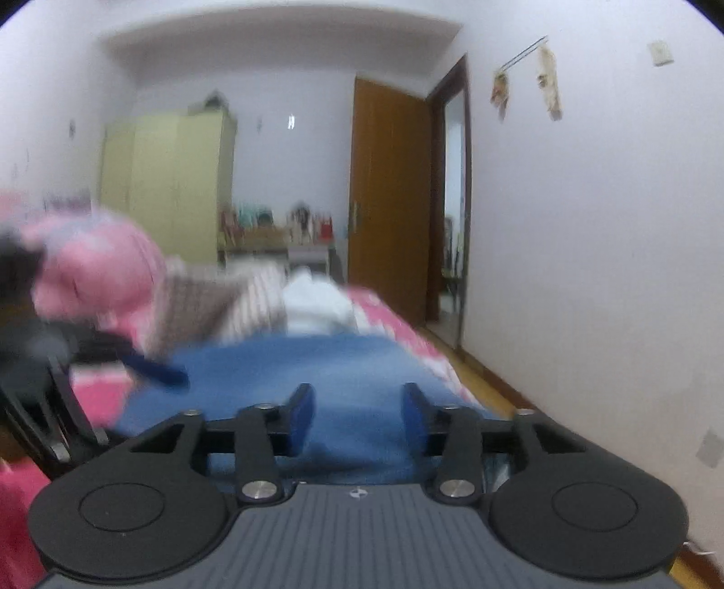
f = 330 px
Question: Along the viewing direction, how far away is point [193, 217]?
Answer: Approximately 214 centimeters.

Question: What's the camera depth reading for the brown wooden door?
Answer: Looks like 251 centimeters.

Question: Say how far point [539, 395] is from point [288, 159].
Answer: Somewhere around 238 centimeters.

